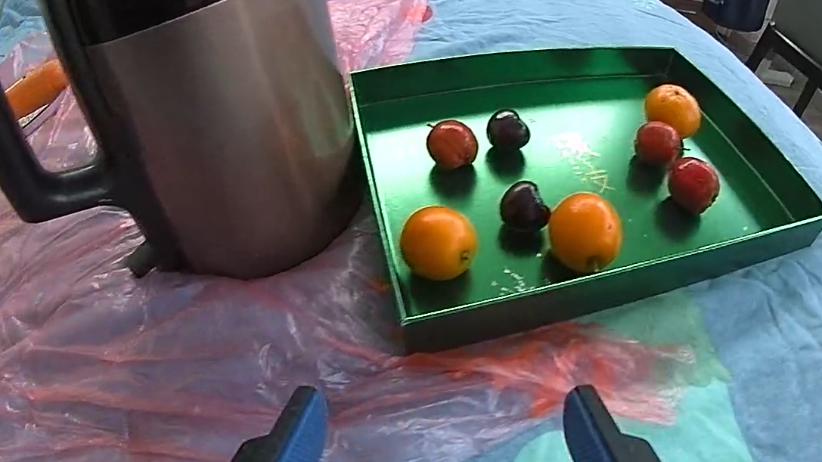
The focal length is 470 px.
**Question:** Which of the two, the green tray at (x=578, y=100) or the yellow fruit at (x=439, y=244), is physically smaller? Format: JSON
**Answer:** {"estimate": "yellow fruit"}

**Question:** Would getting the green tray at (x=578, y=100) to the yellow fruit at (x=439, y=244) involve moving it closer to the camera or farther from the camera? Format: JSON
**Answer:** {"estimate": "closer"}

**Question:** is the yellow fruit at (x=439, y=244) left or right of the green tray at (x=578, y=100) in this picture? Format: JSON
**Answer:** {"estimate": "left"}

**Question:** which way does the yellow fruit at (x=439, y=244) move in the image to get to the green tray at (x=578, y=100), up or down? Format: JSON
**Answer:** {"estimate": "up"}

